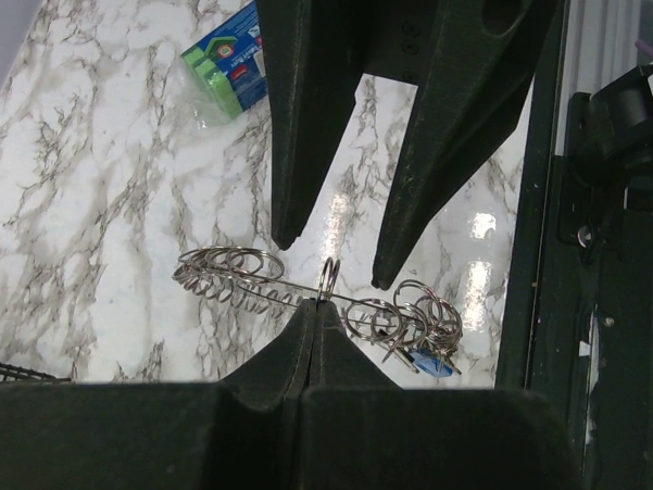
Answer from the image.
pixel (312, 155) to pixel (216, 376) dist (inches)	15.9
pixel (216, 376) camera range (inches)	18.9
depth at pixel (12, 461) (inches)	1.2
